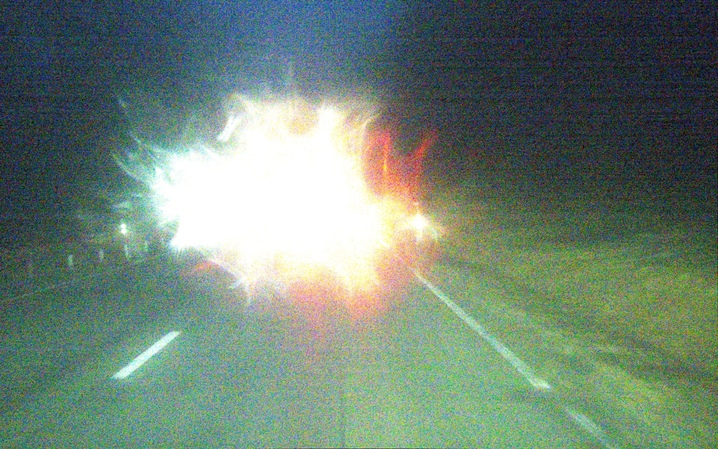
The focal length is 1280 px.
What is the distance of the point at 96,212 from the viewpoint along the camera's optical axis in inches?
1809

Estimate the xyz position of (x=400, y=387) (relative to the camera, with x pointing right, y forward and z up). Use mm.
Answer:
(357, 10415, -1354)

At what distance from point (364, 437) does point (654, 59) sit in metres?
21.0

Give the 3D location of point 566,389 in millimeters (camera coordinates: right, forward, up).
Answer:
(1754, 10689, -1402)

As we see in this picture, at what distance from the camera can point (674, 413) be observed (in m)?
8.29

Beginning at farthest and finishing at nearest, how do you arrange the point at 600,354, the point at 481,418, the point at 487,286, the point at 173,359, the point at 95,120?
the point at 95,120 > the point at 487,286 > the point at 173,359 > the point at 600,354 > the point at 481,418

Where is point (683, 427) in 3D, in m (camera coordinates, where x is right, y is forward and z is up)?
(2.03, 7.97, -1.28)

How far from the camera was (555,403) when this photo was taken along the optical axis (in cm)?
1037

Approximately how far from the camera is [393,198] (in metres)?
34.8

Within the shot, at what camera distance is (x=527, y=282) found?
2277 centimetres

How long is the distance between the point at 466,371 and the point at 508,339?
9.40 ft

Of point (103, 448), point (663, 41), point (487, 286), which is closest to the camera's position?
point (103, 448)

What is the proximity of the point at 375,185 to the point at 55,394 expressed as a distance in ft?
80.4

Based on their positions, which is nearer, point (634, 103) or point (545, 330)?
point (545, 330)

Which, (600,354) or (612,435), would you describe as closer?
(612,435)

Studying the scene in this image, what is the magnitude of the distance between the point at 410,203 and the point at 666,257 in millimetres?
15897

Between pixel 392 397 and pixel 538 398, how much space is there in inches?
50.5

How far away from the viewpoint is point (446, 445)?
831cm

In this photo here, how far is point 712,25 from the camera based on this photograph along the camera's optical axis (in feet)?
78.6

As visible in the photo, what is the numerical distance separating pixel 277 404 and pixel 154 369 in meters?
2.56

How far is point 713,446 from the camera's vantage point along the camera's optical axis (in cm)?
732

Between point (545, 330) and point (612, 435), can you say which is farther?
point (545, 330)

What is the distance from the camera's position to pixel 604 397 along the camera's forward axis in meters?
9.55
